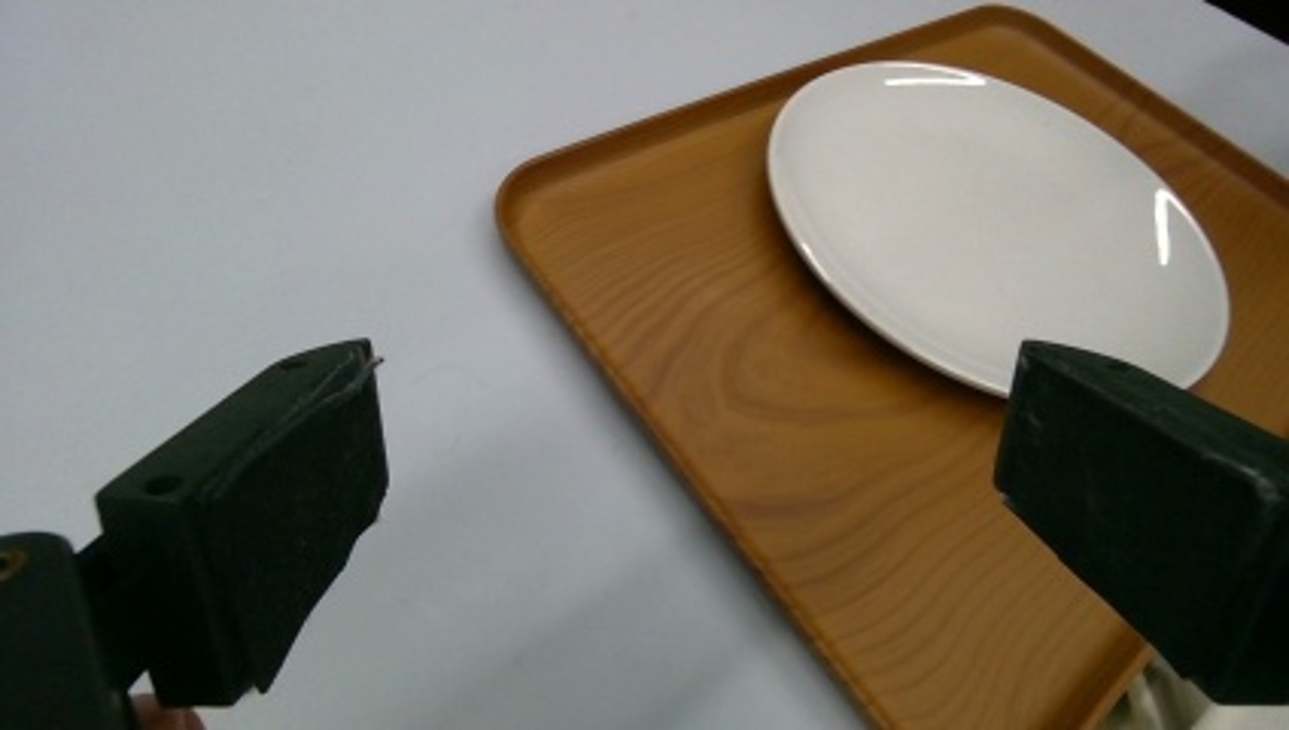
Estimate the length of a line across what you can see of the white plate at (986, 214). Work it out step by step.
Actual span ≈ 19.9 cm
Edges: (780, 116), (1213, 357)
Span in pixels = √((1213 − 780)² + (357 − 116)²) = 496 px
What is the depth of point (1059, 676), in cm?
19.7
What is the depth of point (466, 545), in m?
0.19
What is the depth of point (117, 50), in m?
0.28
